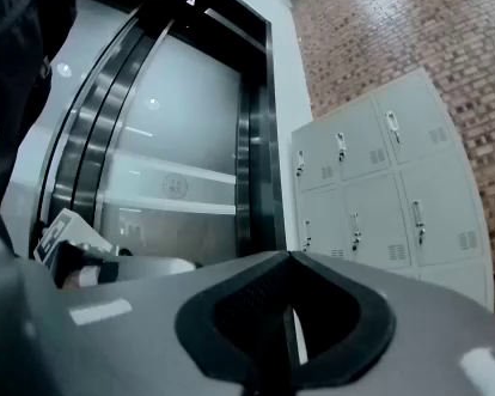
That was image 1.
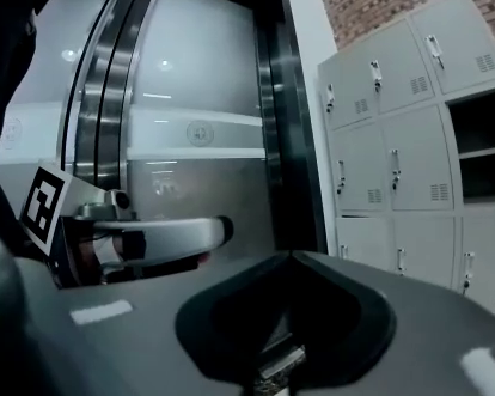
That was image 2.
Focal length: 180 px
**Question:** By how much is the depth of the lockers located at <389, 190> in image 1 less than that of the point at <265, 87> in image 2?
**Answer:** 349 mm

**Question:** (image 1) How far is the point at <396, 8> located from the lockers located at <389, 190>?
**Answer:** 1993 mm

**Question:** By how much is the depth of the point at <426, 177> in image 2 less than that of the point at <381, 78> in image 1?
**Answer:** 487 mm

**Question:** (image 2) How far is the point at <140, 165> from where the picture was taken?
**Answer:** 749 mm

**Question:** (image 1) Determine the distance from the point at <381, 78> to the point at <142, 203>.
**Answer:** 1839 mm

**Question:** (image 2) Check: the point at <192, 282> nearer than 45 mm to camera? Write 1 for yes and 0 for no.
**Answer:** 0

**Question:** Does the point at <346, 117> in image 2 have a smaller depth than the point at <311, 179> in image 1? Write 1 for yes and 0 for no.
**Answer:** 1

